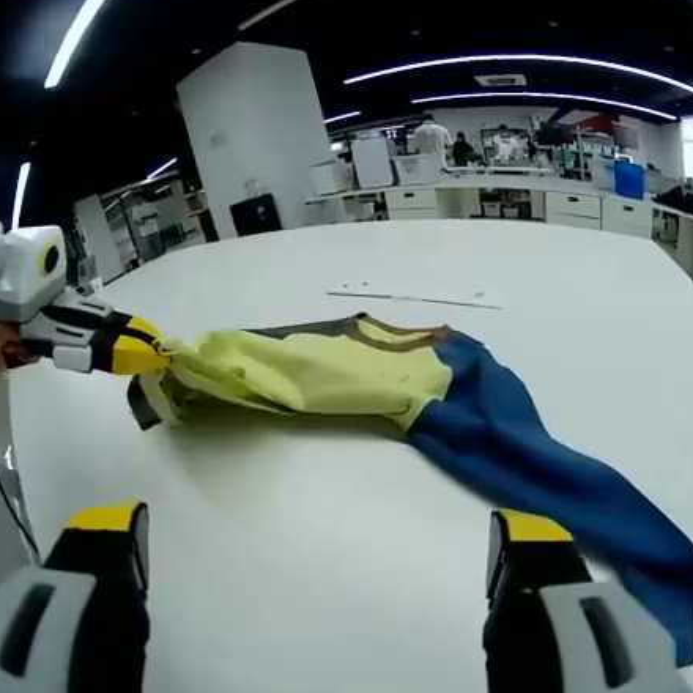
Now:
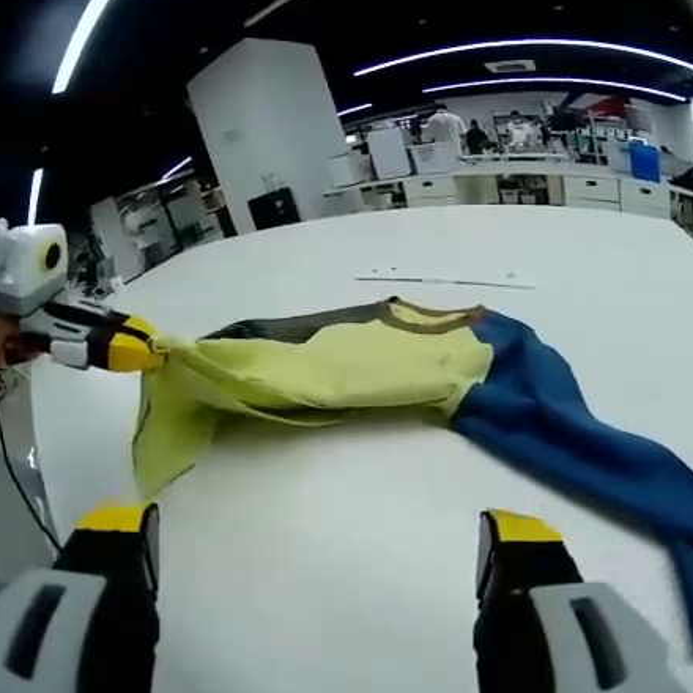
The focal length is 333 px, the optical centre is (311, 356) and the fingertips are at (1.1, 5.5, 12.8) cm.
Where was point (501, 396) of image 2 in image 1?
[455, 415]
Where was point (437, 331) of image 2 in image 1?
[400, 349]
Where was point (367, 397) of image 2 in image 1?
[333, 407]
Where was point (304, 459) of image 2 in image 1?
[274, 466]
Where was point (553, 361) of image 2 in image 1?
[510, 383]
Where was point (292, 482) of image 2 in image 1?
[263, 488]
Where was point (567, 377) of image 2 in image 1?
[523, 398]
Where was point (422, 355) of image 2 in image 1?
[385, 371]
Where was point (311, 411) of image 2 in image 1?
[280, 421]
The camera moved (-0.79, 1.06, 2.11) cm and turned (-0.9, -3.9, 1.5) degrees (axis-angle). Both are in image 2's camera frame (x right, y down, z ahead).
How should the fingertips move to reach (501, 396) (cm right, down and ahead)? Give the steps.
Match in image 1: (455, 415)
Lens distortion: too large to triangulate
Depth: about 22.4 cm
Right of the camera: about 14.5 cm
Down from the camera: about 3.0 cm
Offset = (right, down, depth) - fingertips = (14.5, 3.0, 22.4) - (1.1, 5.5, 12.8) = (13.4, -2.5, 9.6) cm
Between the fingers? no
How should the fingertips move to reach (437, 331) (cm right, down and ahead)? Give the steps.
Match in image 1: (400, 349)
Lens distortion: too large to triangulate
Depth: about 34.4 cm
Right of the camera: about 13.7 cm
Down from the camera: about -2.8 cm
Offset = (right, down, depth) - fingertips = (13.7, -2.8, 34.4) - (1.1, 5.5, 12.8) = (12.6, -8.3, 21.6) cm
Between the fingers? no
